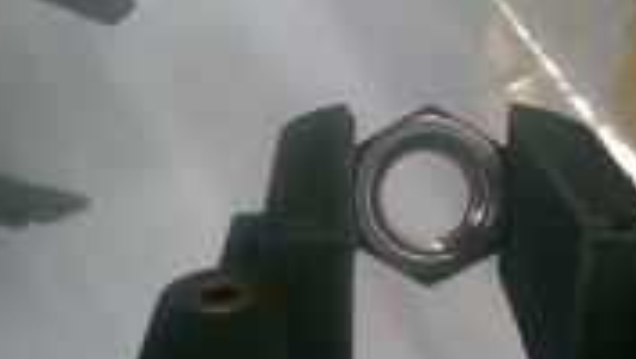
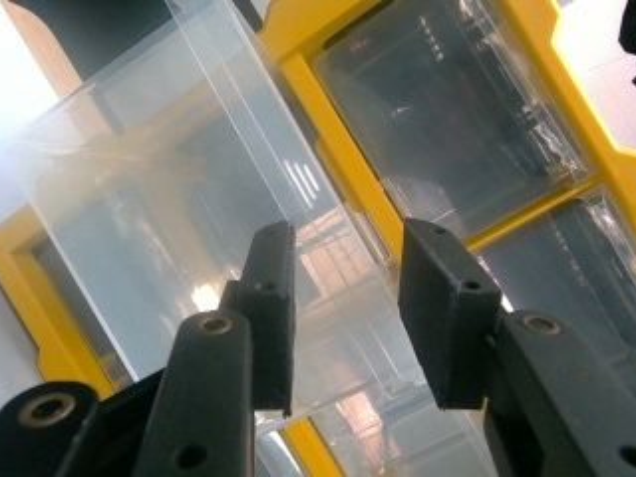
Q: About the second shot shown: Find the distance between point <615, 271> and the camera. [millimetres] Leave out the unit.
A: 197
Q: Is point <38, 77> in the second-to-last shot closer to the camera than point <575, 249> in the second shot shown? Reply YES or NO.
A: NO
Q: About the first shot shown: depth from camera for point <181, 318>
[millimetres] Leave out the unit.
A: 69
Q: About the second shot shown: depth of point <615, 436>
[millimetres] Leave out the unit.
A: 50
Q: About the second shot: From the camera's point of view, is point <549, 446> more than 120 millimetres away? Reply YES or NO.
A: NO
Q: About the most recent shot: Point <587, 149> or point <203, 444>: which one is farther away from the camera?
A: point <587, 149>
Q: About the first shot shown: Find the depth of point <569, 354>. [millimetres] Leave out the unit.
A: 79
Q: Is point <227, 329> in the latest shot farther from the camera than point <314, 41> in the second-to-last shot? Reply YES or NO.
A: NO
